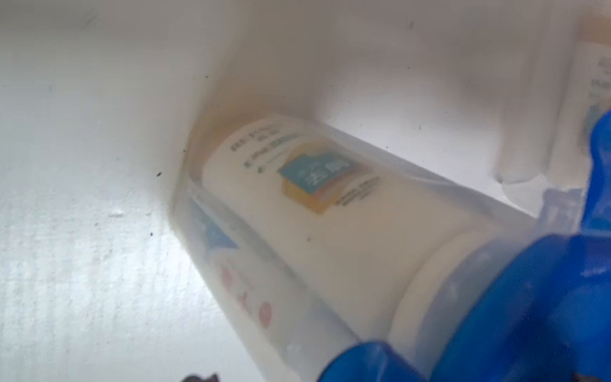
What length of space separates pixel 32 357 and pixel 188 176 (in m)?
0.076

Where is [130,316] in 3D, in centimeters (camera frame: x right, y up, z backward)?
(-6.4, -4.4, -20.3)

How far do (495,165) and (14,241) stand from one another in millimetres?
253

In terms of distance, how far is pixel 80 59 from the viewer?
0.528 ft

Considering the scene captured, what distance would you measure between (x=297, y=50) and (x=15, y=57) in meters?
0.094

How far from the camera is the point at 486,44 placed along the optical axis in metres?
0.254

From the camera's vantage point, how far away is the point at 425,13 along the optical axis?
22.3 centimetres

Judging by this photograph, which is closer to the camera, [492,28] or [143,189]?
[143,189]

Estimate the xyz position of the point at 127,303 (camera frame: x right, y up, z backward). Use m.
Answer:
(-0.065, -0.039, -0.200)

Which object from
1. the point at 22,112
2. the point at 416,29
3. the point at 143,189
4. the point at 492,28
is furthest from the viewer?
the point at 492,28

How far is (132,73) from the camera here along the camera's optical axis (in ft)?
0.557

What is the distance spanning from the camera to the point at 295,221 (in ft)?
0.453

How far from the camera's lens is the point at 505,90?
0.276m

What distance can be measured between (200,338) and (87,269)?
5.8cm

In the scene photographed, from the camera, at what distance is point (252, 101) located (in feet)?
0.640

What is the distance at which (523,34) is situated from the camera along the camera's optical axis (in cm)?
26.9

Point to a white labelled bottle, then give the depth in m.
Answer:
[301, 180], 0.147 m
